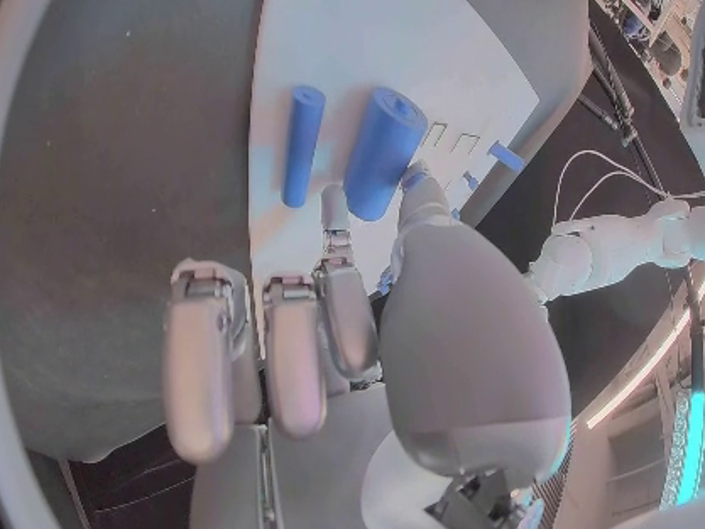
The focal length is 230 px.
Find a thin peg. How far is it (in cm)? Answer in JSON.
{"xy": [303, 144], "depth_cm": 9.1}
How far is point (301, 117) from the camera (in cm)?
8.3
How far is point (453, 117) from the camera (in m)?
0.18
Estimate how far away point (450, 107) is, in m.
0.16
